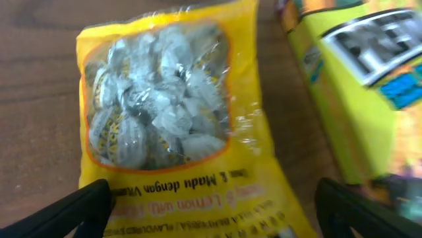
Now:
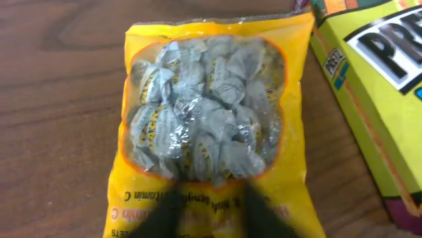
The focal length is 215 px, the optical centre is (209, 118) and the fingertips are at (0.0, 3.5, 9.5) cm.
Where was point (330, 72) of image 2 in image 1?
[306, 68]
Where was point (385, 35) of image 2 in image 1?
[357, 34]
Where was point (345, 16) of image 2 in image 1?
[321, 15]
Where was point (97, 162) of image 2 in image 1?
[72, 146]
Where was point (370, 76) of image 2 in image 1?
[341, 72]
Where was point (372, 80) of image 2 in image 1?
[342, 75]
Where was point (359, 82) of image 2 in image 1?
[331, 78]
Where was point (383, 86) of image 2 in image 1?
[350, 82]
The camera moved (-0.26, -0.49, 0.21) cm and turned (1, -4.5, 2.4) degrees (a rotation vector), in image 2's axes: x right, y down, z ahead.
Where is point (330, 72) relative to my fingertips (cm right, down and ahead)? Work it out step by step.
Same point in image 1: (306, 68)
Lens distortion: small
Corrected for the turn = (306, 68) rotated by (-1, 4.5, -2.4) degrees = (324, 66)
Parallax in x = 324 − 330 = -6 px, too small to triangulate
Estimated depth ≈ 13.0 cm
Right of the camera = (x − centre x) × depth ÷ focal length = (330 − 209) × 13.0 ÷ 215 = 7.3 cm
Down from the camera = (y − centre y) × depth ÷ focal length = (72 − 118) × 13.0 ÷ 215 = -2.8 cm
Offset = (right, down, depth) − fingertips = (7.3, -2.8, 13.0) − (0.0, 3.5, 9.5) = (7.3, -6.3, 3.5) cm
Between the fingers? no
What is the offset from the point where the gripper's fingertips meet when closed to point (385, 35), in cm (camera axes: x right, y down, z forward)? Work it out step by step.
Same point in image 1: (357, 34)
Lens distortion: small
Corrected for the turn = (357, 34) rotated by (-1, 4.5, -2.4) degrees = (378, 27)
Parallax in y = 27 − 35 = -8 px, too small to triangulate
Estimated depth ≈ 11.2 cm
Right of the camera ≈ 9.3 cm
Down from the camera ≈ -4.4 cm
Offset = (right, down, depth) − fingertips = (9.3, -4.4, 11.2) − (0.0, 3.5, 9.5) = (9.3, -7.9, 1.7) cm
Between the fingers? no
